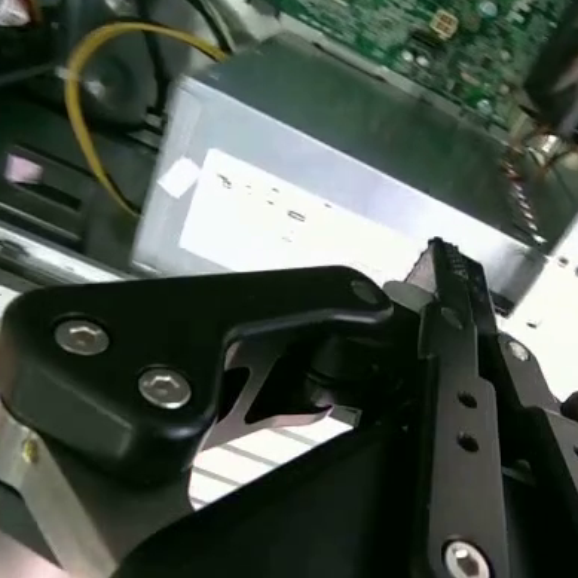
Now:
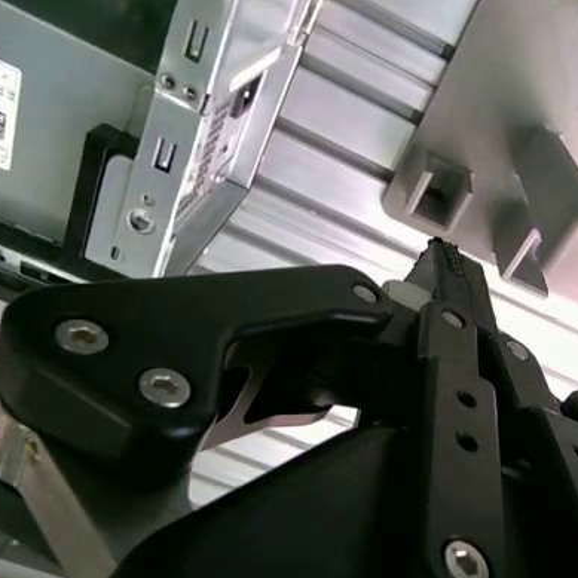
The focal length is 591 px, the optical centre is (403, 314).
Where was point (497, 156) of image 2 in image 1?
out of view
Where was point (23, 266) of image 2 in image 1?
hidden
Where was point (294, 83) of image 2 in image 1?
hidden
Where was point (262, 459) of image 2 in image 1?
hidden
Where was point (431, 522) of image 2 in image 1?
on the gripper
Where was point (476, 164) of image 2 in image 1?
out of view
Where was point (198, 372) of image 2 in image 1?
on the gripper
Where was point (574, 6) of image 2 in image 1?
out of view
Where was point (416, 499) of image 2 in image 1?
on the gripper
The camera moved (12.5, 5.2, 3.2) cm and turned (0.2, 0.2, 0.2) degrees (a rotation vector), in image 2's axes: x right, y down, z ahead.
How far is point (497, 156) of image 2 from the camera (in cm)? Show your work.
Same point in image 1: out of view, so can't triangulate
Depth ≈ 34.8 cm
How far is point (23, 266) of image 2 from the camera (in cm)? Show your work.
Same point in image 1: hidden, so can't triangulate
Depth ≈ 21.6 cm
